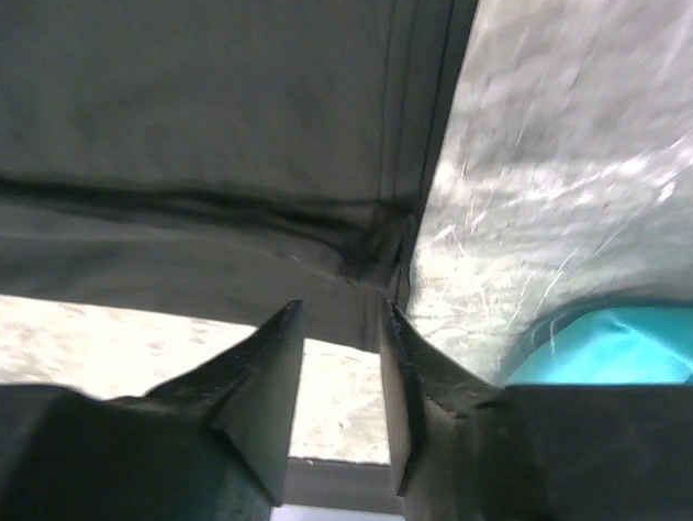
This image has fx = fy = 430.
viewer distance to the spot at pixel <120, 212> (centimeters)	21.9
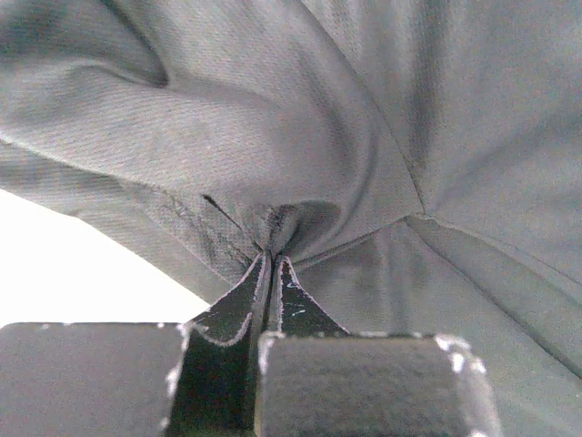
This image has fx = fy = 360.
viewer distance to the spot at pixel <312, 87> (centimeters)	13.2
